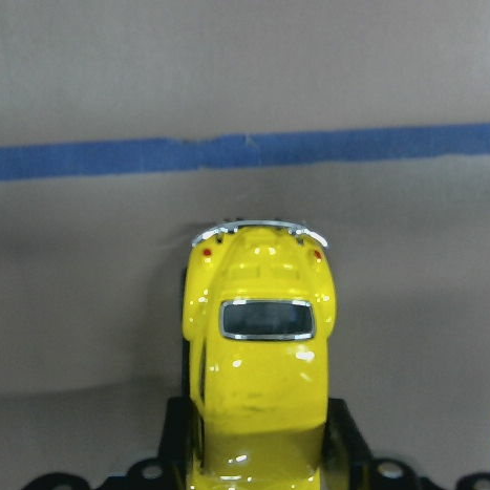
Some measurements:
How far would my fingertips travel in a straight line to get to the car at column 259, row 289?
52 mm
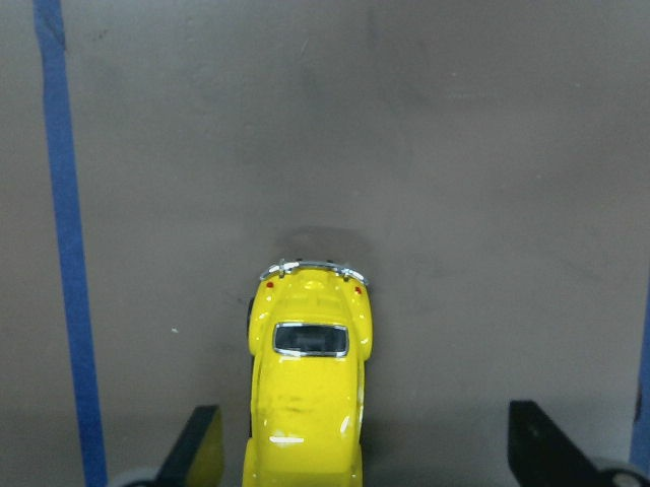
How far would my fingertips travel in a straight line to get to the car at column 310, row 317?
37 mm
